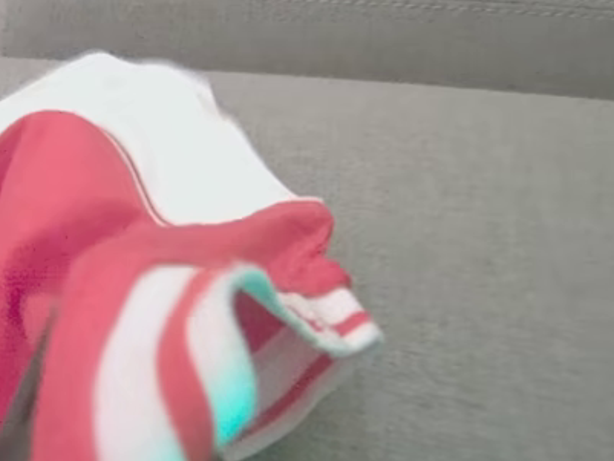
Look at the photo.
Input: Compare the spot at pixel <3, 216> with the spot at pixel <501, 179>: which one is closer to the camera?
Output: The spot at pixel <3, 216>.
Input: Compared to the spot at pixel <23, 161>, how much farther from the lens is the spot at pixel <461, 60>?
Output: 247 mm.
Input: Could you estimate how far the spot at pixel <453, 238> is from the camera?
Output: 270 mm.
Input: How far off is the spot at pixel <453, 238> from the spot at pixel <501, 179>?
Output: 37 mm.
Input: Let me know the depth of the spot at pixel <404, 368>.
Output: 232 mm.
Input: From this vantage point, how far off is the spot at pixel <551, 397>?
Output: 232 mm.
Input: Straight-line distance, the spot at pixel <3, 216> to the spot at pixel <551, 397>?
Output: 159 mm.
